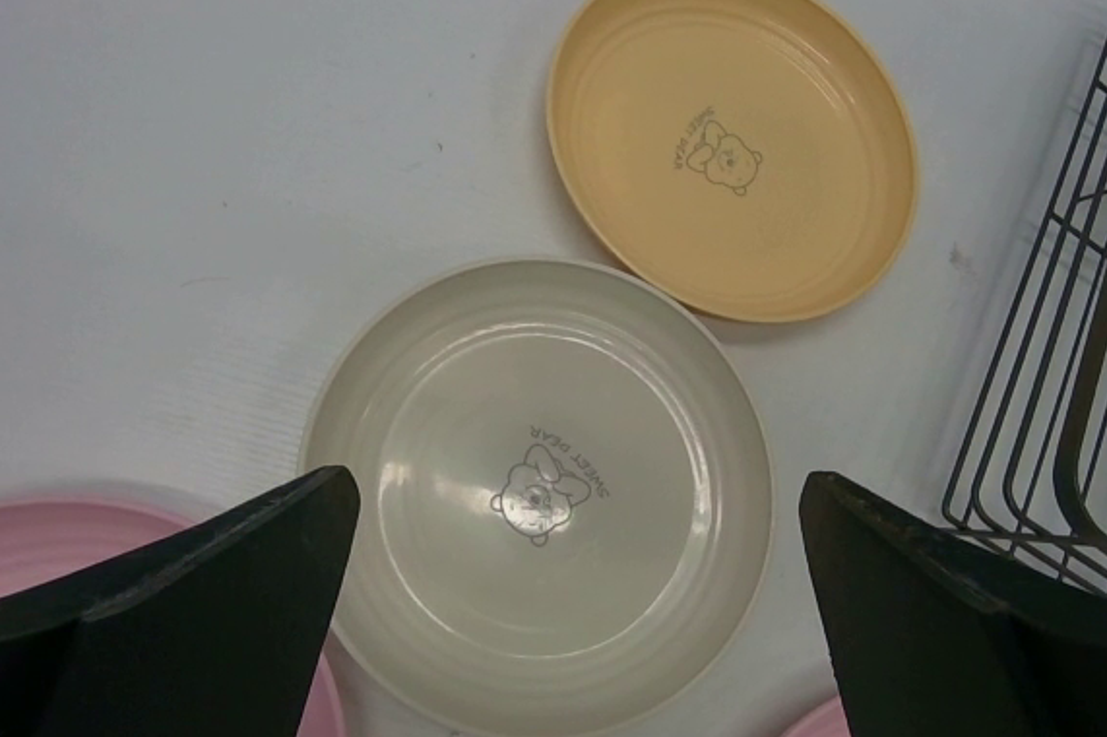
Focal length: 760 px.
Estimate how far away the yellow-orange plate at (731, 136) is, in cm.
37.6
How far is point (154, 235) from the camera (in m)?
0.314
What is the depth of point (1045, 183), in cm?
45.1
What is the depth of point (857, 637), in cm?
11.8
